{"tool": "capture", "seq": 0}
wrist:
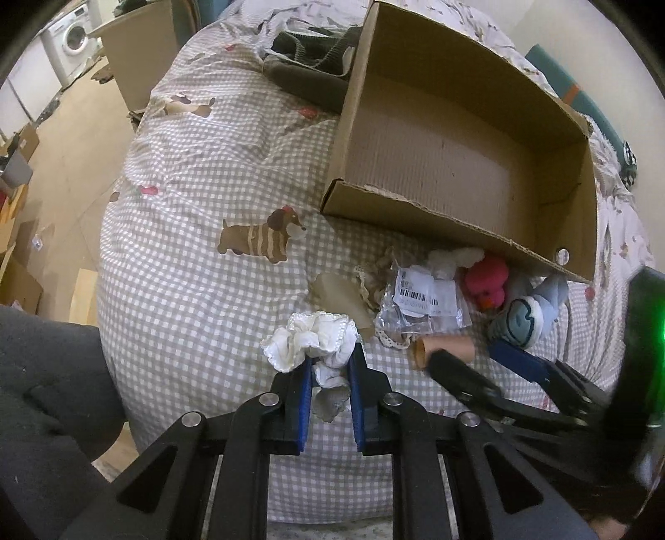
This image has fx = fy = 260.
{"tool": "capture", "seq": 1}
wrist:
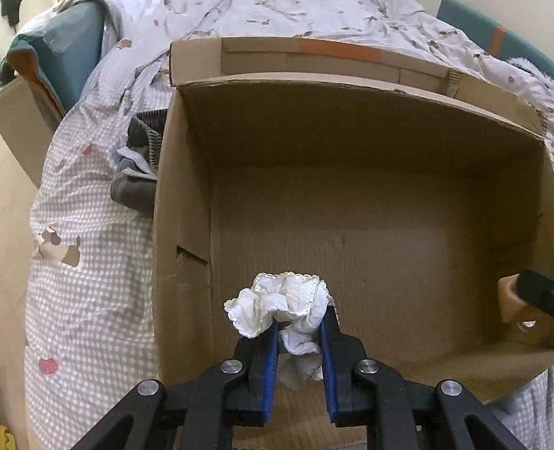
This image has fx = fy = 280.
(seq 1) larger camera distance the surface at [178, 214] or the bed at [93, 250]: The bed at [93, 250].
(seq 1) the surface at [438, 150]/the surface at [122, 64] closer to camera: The surface at [438, 150].
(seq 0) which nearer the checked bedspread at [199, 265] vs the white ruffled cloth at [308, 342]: The white ruffled cloth.
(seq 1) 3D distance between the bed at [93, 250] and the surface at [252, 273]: 17cm.
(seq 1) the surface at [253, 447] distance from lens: 9cm.
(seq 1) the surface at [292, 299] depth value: 10cm.
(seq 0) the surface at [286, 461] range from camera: 14cm.
